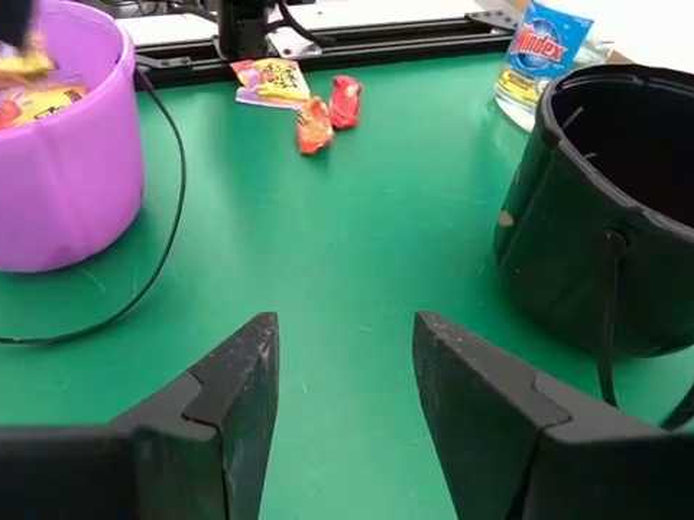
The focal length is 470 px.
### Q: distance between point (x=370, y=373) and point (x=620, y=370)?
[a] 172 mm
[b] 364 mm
a

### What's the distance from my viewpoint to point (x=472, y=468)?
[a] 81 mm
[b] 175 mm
a

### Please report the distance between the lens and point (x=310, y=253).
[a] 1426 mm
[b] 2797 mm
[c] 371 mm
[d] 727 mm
c

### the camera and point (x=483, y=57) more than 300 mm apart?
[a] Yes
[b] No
a

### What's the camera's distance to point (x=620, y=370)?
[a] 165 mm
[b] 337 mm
b

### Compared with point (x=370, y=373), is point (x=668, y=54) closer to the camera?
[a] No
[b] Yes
a

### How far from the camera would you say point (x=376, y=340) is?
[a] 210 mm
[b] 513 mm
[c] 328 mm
c

